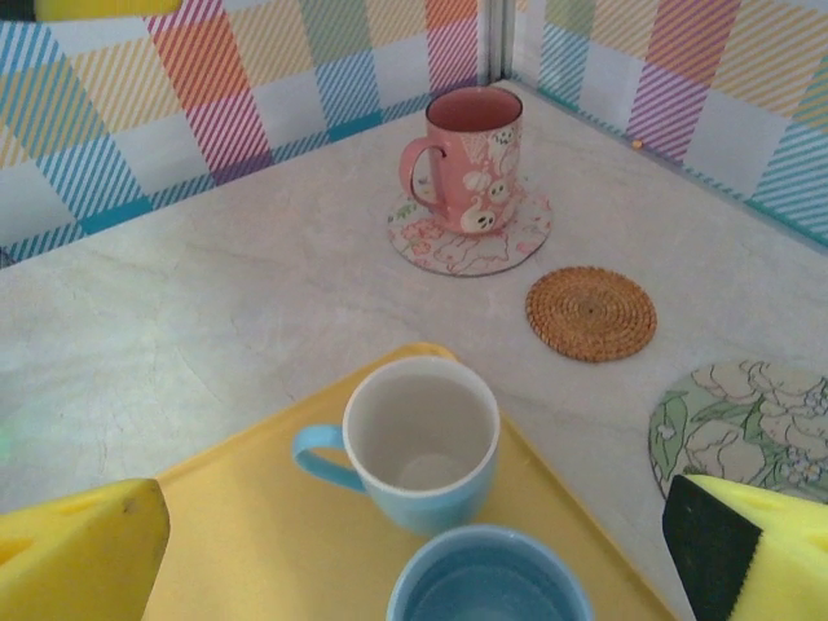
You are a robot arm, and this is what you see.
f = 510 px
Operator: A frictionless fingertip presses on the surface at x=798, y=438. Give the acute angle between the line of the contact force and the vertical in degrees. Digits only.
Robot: 1
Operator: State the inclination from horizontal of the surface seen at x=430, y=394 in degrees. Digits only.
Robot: 81
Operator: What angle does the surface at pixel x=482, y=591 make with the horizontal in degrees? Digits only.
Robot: 11
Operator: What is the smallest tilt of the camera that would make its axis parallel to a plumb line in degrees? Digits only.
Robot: 42
